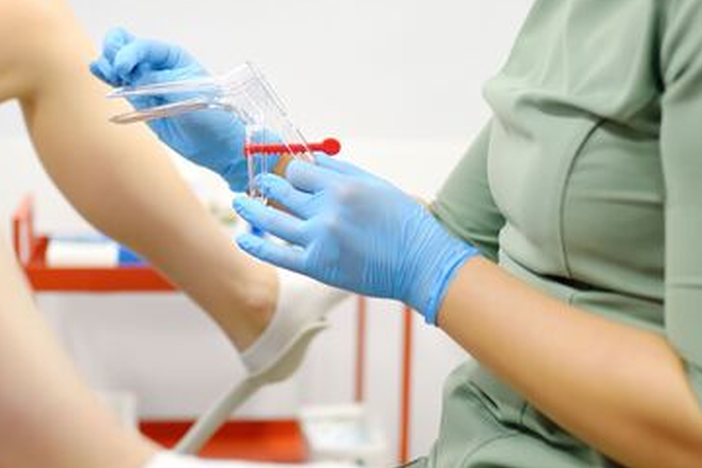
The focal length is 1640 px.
The blue nitrile glove located at (353, 234) is how far from the camera? In millimeters, please. Reply in plain English. -> The blue nitrile glove located at (353, 234) appears at a camera distance of 1129 mm.
Width across the blue nitrile glove located at (353, 234), please. In millimeters, please. Reply in plain English. -> The blue nitrile glove located at (353, 234) measures 80 mm across.
